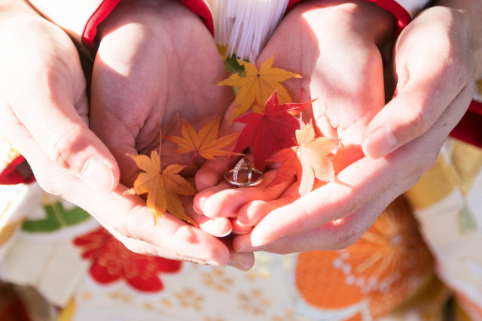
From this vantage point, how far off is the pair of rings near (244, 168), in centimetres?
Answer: 32.8 cm
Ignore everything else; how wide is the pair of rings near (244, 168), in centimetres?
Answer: 2.0 cm
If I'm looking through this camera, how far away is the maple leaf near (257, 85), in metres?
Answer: 0.345 m
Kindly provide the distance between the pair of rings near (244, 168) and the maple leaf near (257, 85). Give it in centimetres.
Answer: 4.8 cm
